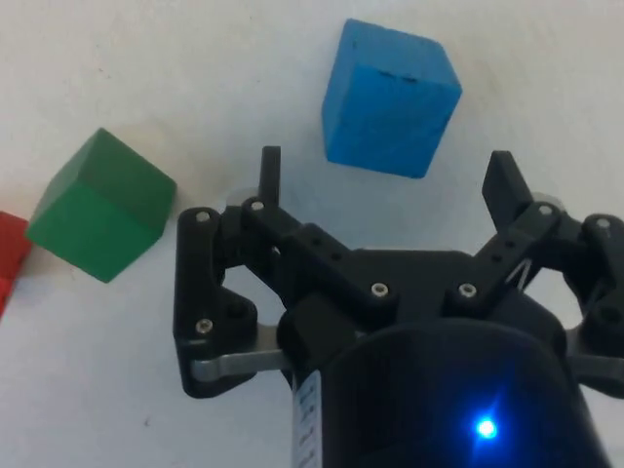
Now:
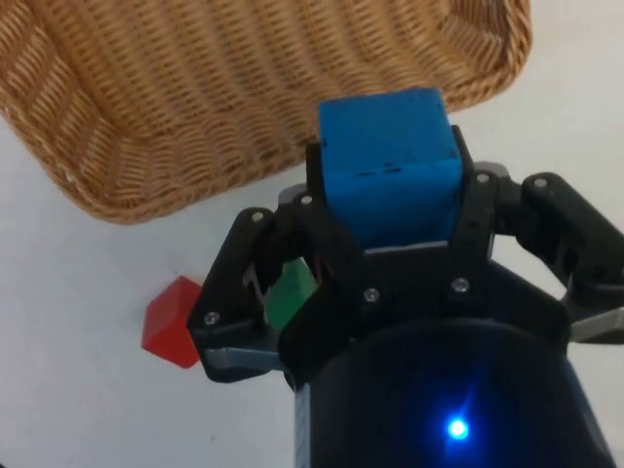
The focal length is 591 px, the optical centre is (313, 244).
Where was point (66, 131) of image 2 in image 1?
out of view
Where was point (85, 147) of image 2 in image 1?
out of view
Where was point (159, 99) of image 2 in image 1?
out of view
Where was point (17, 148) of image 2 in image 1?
out of view
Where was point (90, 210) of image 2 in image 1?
out of view
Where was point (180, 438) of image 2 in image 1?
[104, 428]
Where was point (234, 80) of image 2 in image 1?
out of view
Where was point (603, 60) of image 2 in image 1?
out of view
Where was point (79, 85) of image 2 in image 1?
out of view
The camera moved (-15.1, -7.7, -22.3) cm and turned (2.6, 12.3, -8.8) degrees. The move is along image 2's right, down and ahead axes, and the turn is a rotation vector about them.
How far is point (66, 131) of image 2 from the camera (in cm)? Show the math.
Same point in image 1: out of view, so can't triangulate
Estimated depth ≈ 36.7 cm
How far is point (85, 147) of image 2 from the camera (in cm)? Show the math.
Same point in image 1: out of view, so can't triangulate
Estimated depth ≈ 37.8 cm
